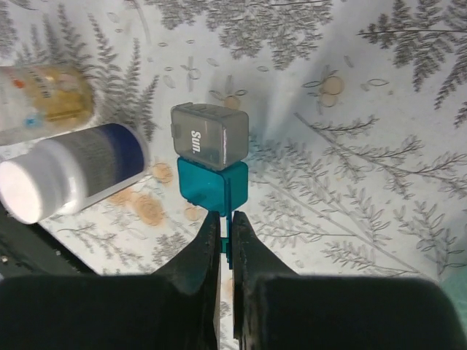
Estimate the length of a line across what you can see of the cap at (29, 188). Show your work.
True size: about 3.7 cm
Opposite edges: (19, 157), (41, 220)
Size in the image = sqrt((41 - 19)^2 + (220 - 157)^2) = 67 px
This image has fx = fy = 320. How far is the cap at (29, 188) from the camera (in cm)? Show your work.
Depth = focal length * true size / size in the image = 320 * 3.7 / 67 = 17.7 cm
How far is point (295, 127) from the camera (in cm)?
18.6
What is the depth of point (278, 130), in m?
0.191
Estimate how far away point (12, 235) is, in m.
0.372
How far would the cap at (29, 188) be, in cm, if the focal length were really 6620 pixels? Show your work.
Depth = focal length * true size / size in the image = 6620 * 3.7 / 67 = 365.6 cm
